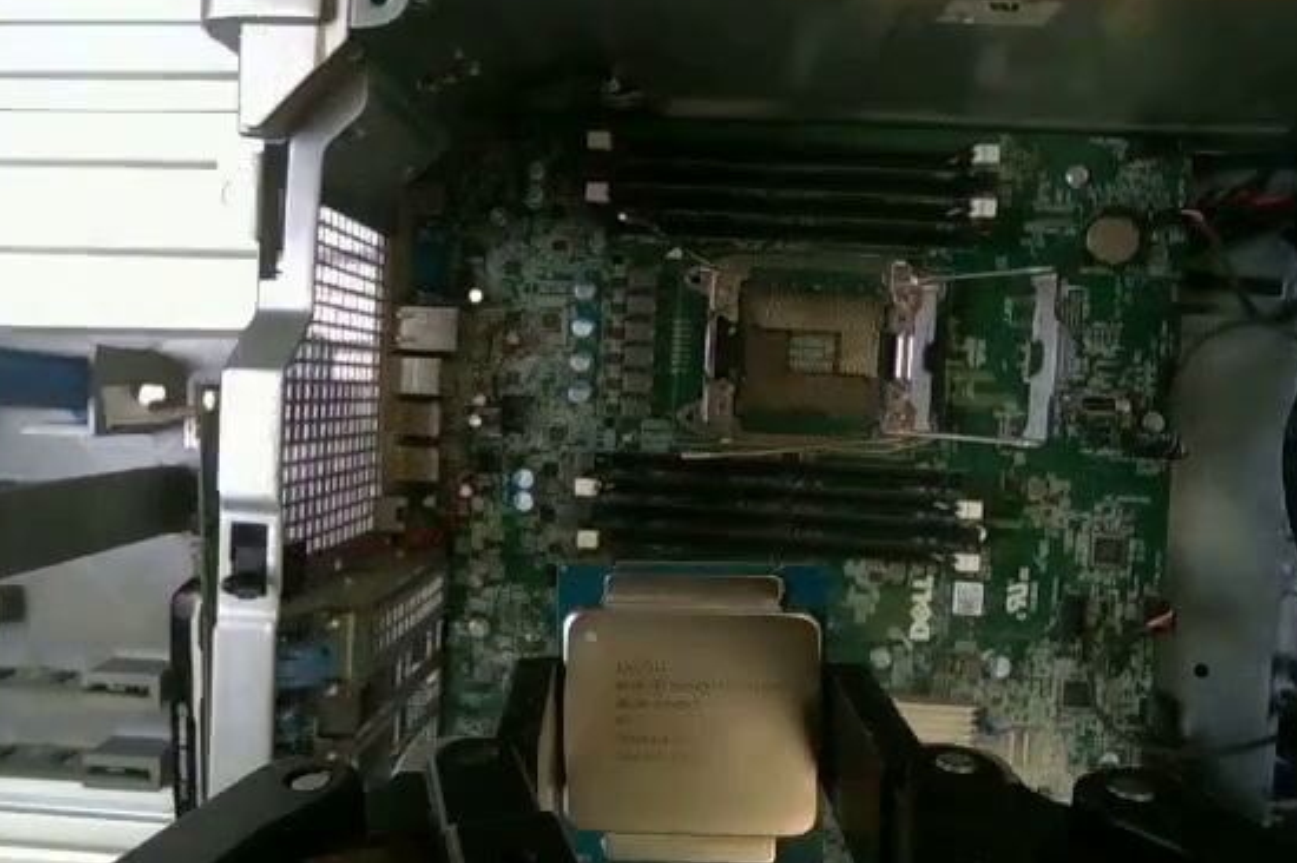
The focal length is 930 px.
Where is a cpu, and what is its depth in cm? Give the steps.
Position in the image: (692, 720)
Edges: (686, 862), (695, 577)
Size in the image = sqrt((695 - 686)^2 + (862 - 577)^2) = 285 px
True size: about 4.2 cm
Depth = focal length * true size / size in the image = 930 * 4.2 / 285 = 13.7 cm
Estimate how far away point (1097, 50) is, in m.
0.27
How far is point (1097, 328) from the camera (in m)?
0.36
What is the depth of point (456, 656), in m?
0.39
